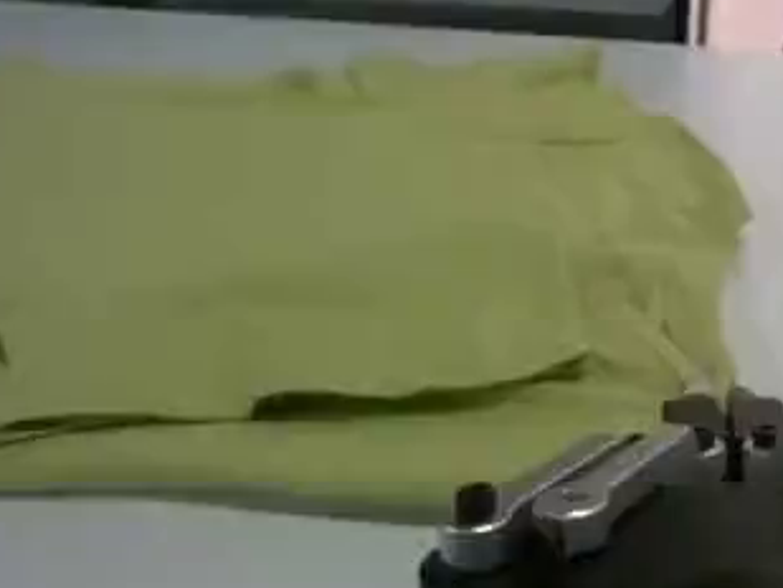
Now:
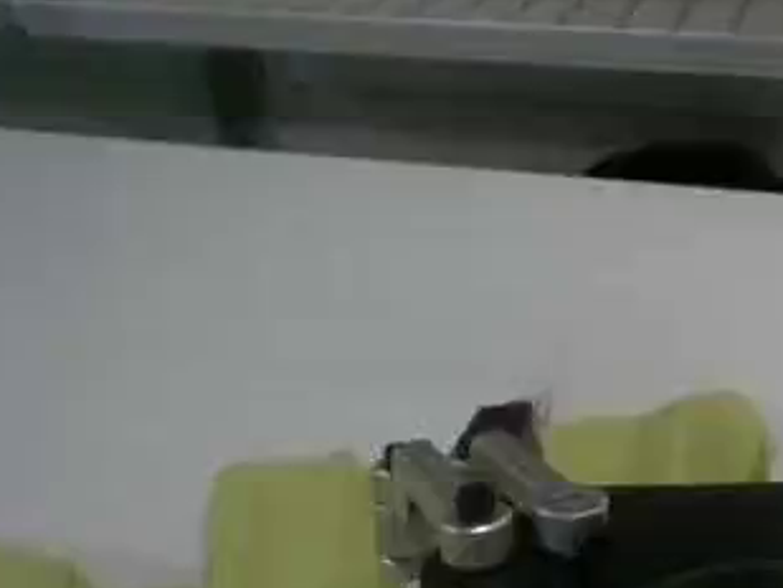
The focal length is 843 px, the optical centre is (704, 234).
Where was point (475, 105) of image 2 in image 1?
hidden
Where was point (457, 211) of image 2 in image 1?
[339, 43]
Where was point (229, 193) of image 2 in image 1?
[175, 33]
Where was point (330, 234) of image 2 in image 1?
[251, 51]
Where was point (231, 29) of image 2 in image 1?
out of view
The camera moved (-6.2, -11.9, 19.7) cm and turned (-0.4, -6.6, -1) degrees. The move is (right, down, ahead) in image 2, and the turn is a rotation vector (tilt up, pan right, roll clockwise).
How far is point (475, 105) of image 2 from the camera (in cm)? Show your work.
In image 1: hidden, so can't triangulate
Estimated depth ≈ 122.9 cm
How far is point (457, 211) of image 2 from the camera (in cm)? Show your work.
In image 1: (339, 43)
Lens distortion: small
Without the rotation = (339, 43) rotated by (0.4, 6.6, 1) degrees = (452, 40)
Disparity in y = 40 − 211 = -171 px
Pixels from centre = 40 − 234 = -194 px
Depth = (focal length × move down − pixels from centre × move ahead) ÷ disparity = (843 × (-11.9) − (-194) × 19.7) ÷ (-171) = (-10031.7 − (-3821.8)) ÷ (-171) = -6209.9 ÷ (-171) = 36.3 cm
